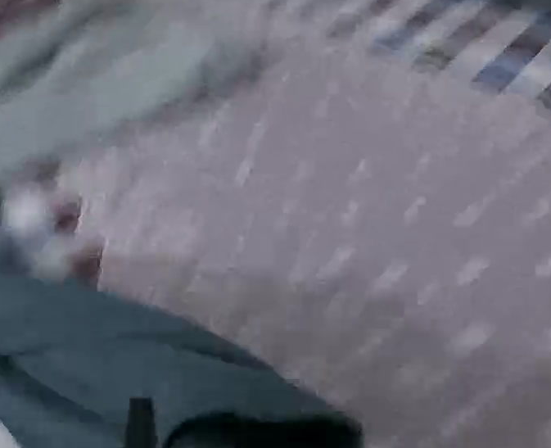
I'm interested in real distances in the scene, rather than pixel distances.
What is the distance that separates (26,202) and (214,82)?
0.473ft

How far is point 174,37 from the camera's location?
0.387m

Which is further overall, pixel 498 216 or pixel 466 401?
pixel 498 216

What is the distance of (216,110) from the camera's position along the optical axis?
1.028 feet

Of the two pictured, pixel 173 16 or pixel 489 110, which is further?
pixel 173 16

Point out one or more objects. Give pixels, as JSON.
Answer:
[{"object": "blue garment", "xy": [38, 338]}]

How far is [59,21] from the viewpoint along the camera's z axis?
42.1cm

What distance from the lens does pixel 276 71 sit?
1.118ft

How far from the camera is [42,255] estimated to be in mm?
250

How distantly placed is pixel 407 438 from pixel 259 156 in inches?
7.03

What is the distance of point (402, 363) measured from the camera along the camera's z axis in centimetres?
15.4

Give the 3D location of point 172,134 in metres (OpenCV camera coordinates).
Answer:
(-0.062, -0.055, 0.303)

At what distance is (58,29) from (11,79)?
0.072 meters

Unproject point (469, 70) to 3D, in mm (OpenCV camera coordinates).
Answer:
(127, -98, 296)

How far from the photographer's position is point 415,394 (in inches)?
5.68

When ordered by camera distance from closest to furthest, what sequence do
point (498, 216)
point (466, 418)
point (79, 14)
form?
point (466, 418), point (498, 216), point (79, 14)

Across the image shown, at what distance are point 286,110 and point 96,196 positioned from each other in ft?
0.411

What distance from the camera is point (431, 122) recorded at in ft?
0.887
